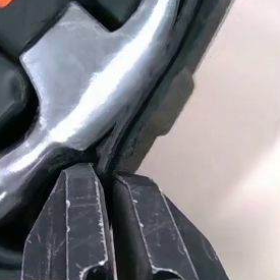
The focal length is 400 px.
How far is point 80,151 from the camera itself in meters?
0.11

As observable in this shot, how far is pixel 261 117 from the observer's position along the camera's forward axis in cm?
17.8

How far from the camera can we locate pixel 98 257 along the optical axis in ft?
0.21

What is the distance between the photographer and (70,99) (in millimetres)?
107

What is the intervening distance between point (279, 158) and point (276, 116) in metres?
0.02

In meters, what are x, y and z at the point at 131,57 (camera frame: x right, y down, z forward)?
(-0.002, -0.021, 0.106)

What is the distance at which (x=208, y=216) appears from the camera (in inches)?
6.14

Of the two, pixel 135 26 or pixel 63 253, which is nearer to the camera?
pixel 63 253

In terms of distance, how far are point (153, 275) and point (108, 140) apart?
0.05 m

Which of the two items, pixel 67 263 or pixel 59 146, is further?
pixel 59 146

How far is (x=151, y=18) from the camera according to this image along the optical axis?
4.15 inches

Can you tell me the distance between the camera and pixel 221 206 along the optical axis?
15.8 centimetres

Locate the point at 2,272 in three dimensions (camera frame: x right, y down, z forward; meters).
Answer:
(-0.037, 0.036, 0.103)

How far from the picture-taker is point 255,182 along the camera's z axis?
163 mm

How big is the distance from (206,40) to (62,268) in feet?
0.24

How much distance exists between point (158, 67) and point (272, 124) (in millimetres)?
85

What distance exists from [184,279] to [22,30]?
8.3 centimetres

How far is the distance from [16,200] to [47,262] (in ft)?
0.16

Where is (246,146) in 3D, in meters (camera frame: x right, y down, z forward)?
(0.042, 0.003, 0.171)

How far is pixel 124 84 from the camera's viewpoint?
106 millimetres
